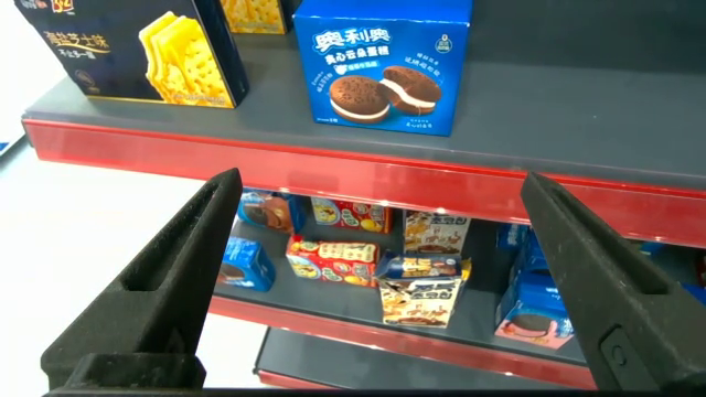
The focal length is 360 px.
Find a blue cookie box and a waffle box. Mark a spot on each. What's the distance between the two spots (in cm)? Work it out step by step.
Blue cookie box: at (400, 27), depth ≈ 19.5 cm
Waffle box: at (143, 51), depth ≈ 26.1 cm
Gap across the image ≈ 17.9 cm
Depth gap = 26.1 - 19.5 = 6.6 cm
Total distance = √(gap across the image² + depth gap²) = √(17.9² + 6.6²) = 19.1 cm
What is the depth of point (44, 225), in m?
1.338
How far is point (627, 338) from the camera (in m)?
0.077
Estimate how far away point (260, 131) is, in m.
0.261
